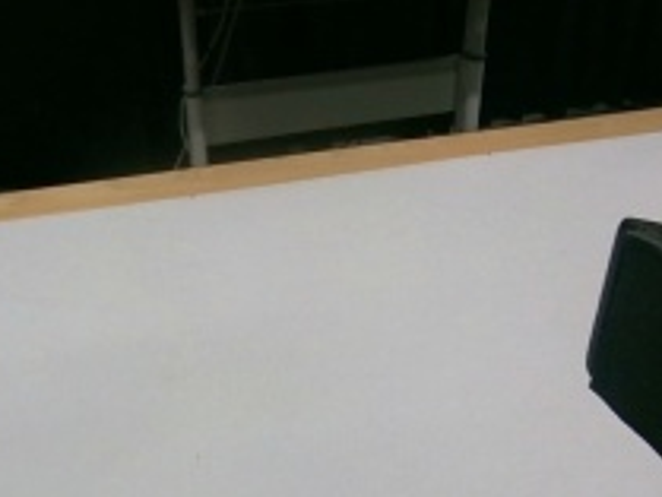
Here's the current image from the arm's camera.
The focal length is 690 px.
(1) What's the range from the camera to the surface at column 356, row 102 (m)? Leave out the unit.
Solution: 1.95
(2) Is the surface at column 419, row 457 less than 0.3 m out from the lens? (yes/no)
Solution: Yes.
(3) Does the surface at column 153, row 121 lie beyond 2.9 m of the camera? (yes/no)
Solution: No.
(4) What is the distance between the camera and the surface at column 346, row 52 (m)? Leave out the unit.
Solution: 2.20
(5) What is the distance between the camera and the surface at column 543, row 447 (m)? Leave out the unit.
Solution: 0.24
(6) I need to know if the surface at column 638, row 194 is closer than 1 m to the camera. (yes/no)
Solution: Yes.
